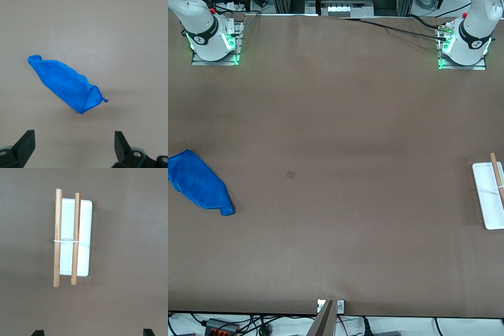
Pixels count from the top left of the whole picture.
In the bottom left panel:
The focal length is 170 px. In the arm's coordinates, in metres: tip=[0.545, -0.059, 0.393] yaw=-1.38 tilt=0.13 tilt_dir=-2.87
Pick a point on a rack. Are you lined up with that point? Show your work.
Rack: at (82, 237)
Spot straight below the gripper: (100, 262)
Error right in the picture ≈ -0.055 m
Error up in the picture ≈ 0.082 m
Picture right, in the arm's axes = (cos(yaw), sin(yaw)) = (cos(-1.38), sin(-1.38)) = (0.190, -0.982)
Picture up, in the arm's axes = (-sin(yaw), cos(yaw)) = (0.982, 0.190)
Move = error right × picture right + error up × picture up = -0.055 × (0.190, -0.982) + 0.082 × (0.982, 0.190) = (0.070, 0.070) m
Goal = tip + move = (0.545, -0.059) + (0.070, 0.070) = (0.615, 0.011) m
Length of the move = √(0.070² + 0.070²) = 0.099 m
Lined up (within 0.02 m)? 0.099 ≥ 0.02, so no
